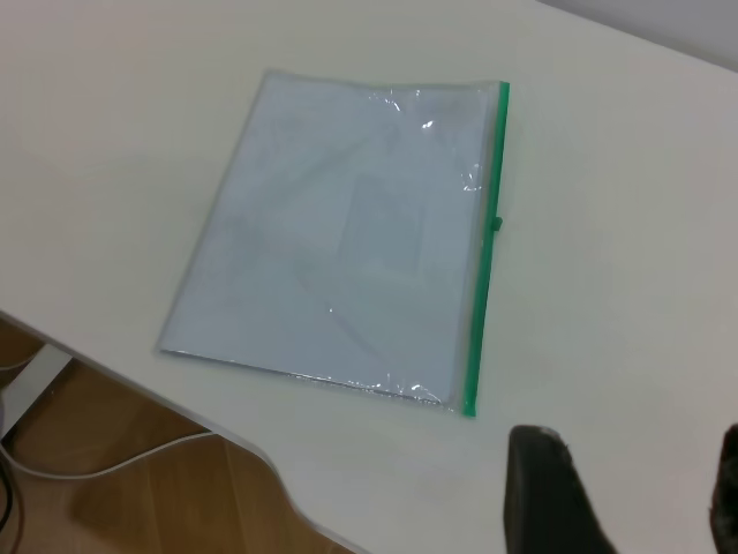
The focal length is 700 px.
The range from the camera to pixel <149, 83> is 26.5 inches.
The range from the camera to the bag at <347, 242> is 22.7 inches.
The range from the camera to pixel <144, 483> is 51.0 inches.
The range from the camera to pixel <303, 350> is 20.6 inches.
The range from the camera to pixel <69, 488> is 50.7 inches.
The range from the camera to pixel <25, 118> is 25.4 inches.
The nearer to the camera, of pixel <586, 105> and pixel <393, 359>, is pixel <393, 359>.
